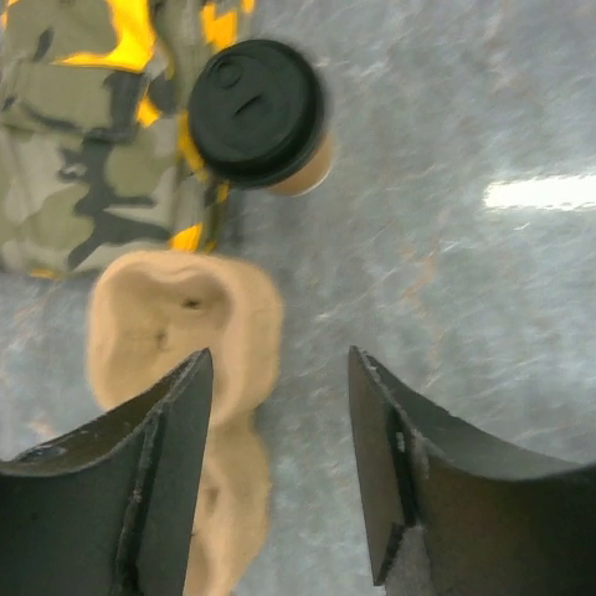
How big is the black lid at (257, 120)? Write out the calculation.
Real size ≈ 8.3 cm
Edge pixels: (257, 40), (257, 185)
Apparent size = 185 - 40 = 145 px
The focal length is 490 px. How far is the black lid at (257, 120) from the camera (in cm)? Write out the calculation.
Distance = focal length * real size / apparent size = 490 * 8.3 / 145 = 28.0 cm
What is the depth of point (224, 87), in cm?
28.3
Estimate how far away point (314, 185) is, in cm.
36.7
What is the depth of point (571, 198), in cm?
32.0
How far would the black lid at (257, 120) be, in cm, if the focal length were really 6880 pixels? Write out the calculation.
Distance = focal length * real size / apparent size = 6880 * 8.3 / 145 = 393.8 cm
